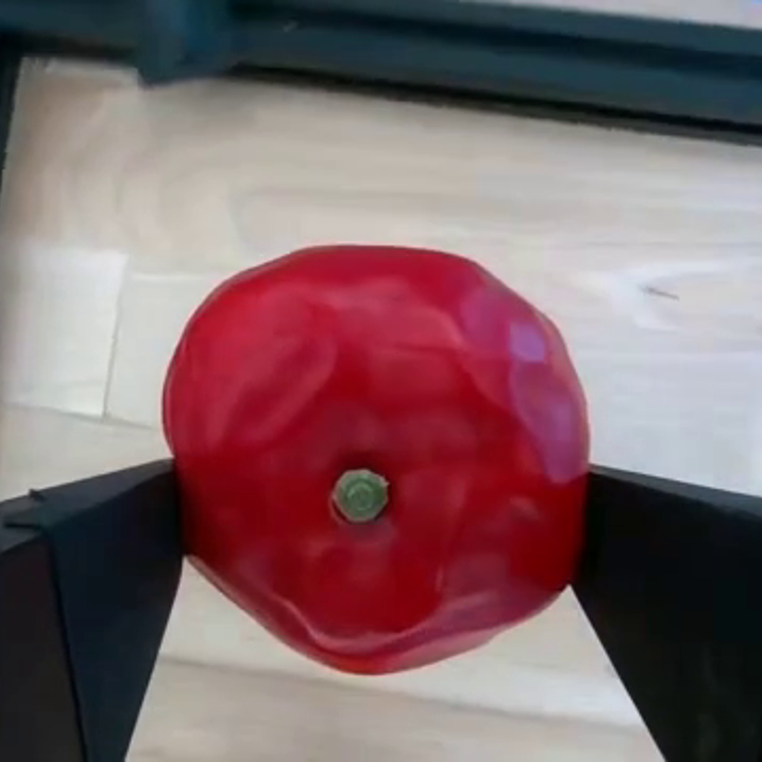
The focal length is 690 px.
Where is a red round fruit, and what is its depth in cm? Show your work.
Location: (375, 422)
Endpoints: (343, 246), (421, 662)
Apparent span = √((421 - 343)² + (662 - 246)²) = 423 px
Actual span ≈ 5.9 cm
Distance = focal length · actual span / apparent span = 690 · 5.9 / 423 = 9.6 cm
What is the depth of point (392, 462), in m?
0.089
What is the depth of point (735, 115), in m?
0.174
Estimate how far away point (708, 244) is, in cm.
18.2
